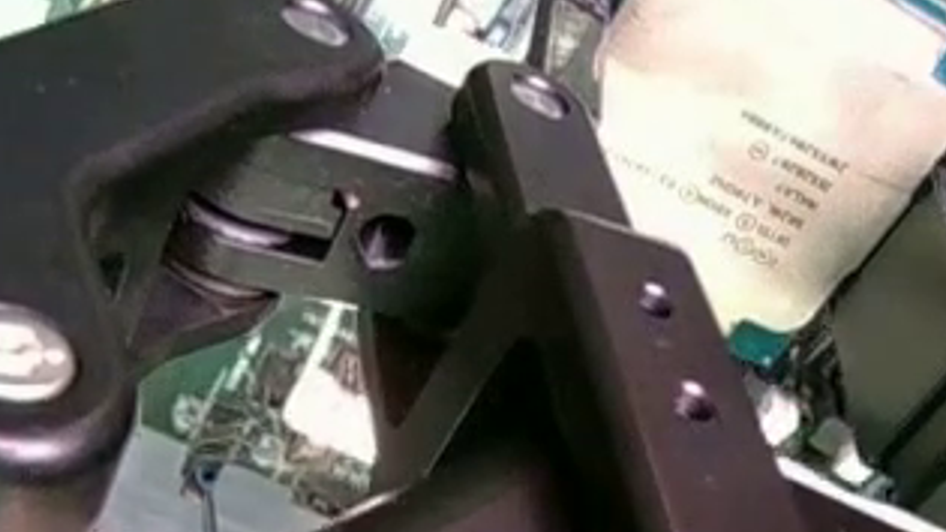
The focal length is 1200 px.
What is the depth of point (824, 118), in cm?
14.5
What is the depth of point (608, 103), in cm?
14.3
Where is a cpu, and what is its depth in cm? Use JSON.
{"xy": [818, 55], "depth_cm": 14.1}
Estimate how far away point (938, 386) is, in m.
0.138
